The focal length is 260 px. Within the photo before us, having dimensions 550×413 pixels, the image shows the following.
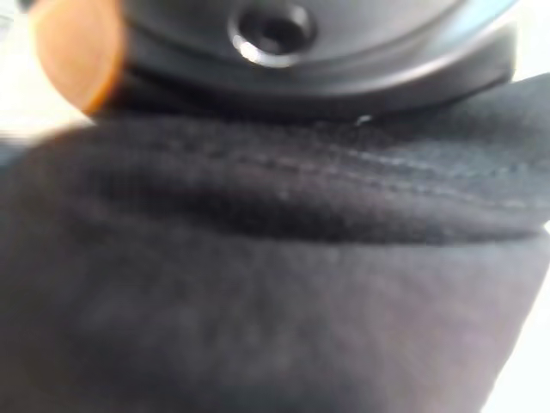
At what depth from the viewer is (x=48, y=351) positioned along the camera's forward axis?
35 millimetres

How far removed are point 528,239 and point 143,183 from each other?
77 millimetres

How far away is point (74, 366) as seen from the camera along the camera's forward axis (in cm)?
3.5

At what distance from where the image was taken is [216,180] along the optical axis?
46 millimetres

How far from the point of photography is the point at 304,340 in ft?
0.14

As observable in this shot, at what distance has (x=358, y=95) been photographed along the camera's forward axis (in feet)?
0.17

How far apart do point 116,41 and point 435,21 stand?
0.199 ft

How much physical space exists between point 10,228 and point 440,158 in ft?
0.26

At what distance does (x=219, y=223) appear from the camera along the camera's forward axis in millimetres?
47

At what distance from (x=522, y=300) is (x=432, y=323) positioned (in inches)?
0.82

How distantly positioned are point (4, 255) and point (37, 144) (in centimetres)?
1.9

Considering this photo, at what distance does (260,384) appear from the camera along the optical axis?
3.7 cm

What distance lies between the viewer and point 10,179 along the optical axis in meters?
0.04

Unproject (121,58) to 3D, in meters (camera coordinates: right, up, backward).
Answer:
(-0.031, 0.030, -0.049)

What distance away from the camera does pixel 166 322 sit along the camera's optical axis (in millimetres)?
39

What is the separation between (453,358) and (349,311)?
0.78 inches

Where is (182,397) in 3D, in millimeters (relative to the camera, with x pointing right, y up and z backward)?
(-14, -24, -35)

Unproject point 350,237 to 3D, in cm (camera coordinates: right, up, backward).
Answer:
(1.2, -0.4, -5.0)
